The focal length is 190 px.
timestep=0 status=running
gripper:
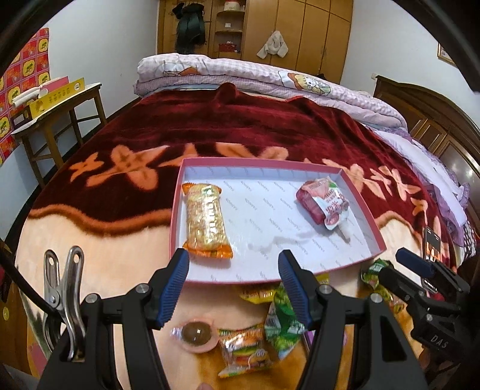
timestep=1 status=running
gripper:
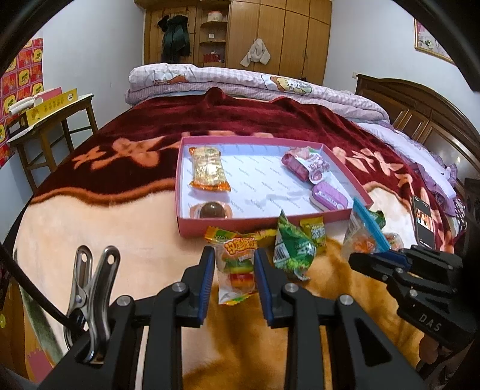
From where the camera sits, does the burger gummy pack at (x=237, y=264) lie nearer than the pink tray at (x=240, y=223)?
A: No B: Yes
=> B: Yes
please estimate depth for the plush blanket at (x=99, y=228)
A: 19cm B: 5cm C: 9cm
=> A: 19cm
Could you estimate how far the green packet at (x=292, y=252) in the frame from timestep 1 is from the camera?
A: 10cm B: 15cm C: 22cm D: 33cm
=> B: 15cm
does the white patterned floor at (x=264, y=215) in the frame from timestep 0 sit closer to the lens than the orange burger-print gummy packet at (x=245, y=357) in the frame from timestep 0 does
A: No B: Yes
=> A: No
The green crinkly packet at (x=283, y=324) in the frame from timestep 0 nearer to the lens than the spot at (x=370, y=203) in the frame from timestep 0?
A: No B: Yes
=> B: Yes
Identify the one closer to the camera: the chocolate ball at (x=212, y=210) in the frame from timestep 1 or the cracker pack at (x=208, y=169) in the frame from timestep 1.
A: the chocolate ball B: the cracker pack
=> A: the chocolate ball
